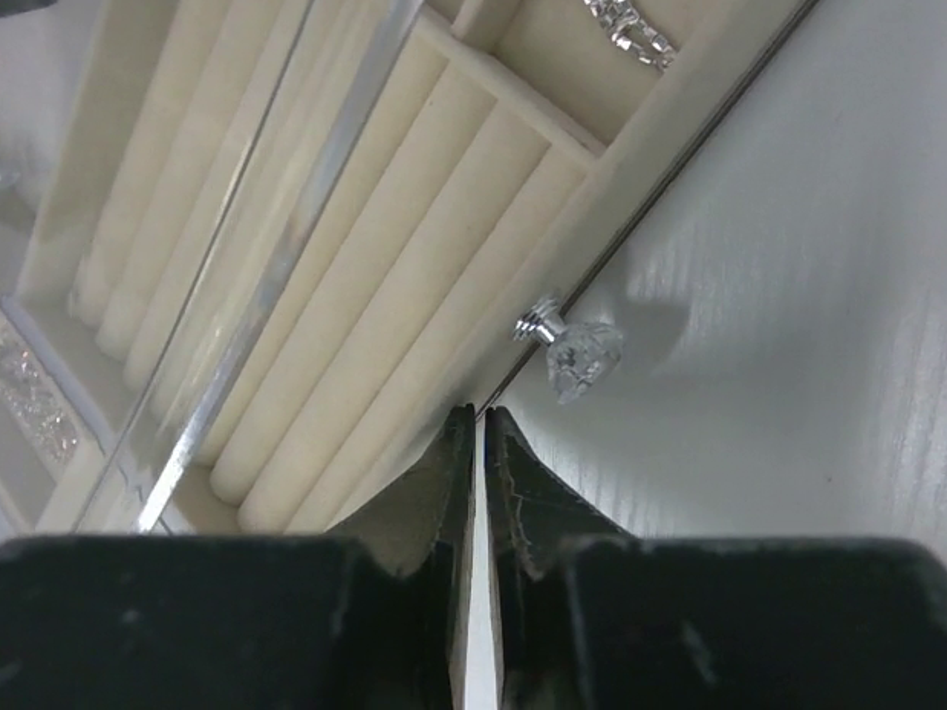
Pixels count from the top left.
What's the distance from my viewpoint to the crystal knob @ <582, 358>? 13.6cm
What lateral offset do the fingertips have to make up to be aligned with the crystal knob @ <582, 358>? 2.2cm right
